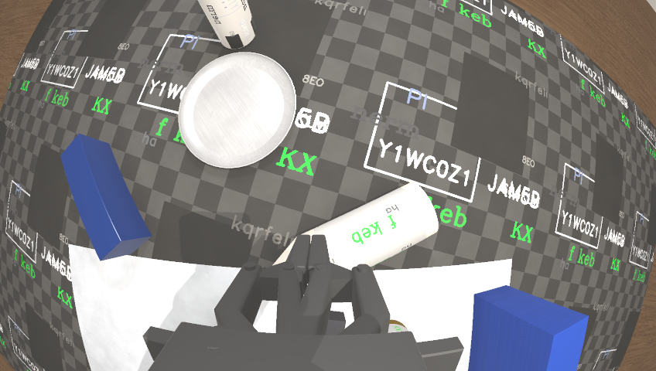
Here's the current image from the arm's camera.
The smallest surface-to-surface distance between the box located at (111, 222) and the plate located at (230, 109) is 11cm.
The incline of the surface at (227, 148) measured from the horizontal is 0°.
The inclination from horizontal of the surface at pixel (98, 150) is 90°.
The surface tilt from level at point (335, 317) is 89°.
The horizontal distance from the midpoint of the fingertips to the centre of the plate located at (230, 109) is 17cm.
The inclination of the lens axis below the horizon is 85°.
